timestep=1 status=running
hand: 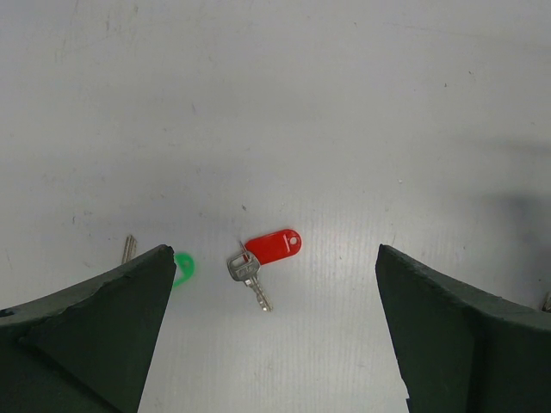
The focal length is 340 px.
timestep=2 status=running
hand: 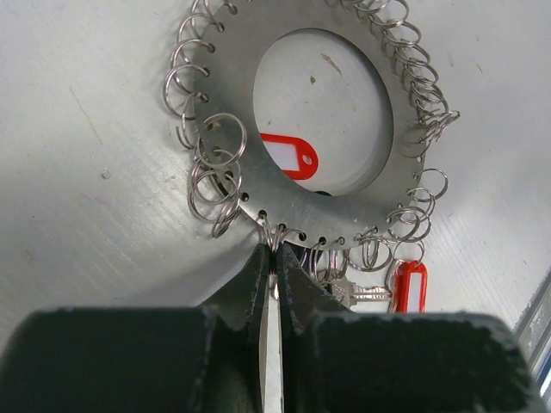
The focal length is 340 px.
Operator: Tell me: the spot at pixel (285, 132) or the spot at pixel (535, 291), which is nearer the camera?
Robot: The spot at pixel (285, 132).
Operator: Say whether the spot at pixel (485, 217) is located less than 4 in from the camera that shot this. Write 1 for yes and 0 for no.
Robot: 0
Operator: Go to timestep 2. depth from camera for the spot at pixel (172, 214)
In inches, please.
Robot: 5.6 in.
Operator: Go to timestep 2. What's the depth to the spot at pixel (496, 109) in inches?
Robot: 9.5 in.
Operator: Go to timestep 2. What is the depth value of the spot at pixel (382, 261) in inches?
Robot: 7.6 in.
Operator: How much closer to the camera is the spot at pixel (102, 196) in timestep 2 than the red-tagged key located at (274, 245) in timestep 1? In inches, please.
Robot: 5.6 in.
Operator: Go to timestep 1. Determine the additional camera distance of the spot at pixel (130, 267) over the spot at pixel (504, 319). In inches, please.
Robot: 1.7 in.
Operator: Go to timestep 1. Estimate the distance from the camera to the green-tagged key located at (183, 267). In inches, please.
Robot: 10.5 in.
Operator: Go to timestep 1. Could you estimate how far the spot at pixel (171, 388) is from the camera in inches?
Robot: 10.3 in.
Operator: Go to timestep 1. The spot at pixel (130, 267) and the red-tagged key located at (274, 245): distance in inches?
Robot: 6.6 in.
